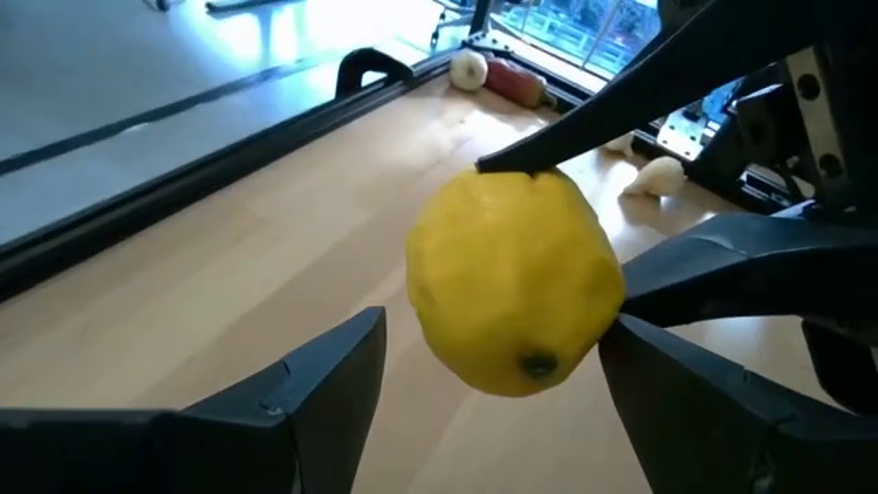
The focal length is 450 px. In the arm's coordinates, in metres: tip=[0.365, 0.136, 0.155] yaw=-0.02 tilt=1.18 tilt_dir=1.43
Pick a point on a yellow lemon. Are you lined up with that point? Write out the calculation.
Yellow lemon: at (515, 280)
Going straight down, the gripper lands at: (484, 328)
Offset right in the image ~ -0.003 m
Offset up in the image ~ -0.006 m (measured parallel to the ground, though from here the point appears above the landing spot)
Image right, in the arm's axes = (cos(yaw), sin(yaw)) = (cos(-0.02), sin(-0.02)) = (1.000, -0.020)
Image up, in the arm's axes = (-sin(yaw), cos(yaw)) = (0.020, 1.000)
Move = offset right * image right + offset up * image up = -0.003 * (1.000, -0.020) + (-0.006) * (0.020, 1.000) = (-0.003, -0.006) m
Target = tip + move = (0.365, 0.136) + (-0.003, -0.006) = (0.362, 0.130) m
Length of the move = sqrt((-0.003)**2 + (-0.006)**2) = 0.007 m
Lined up (within 0.02 m)? 0.007 < 0.02, so yes
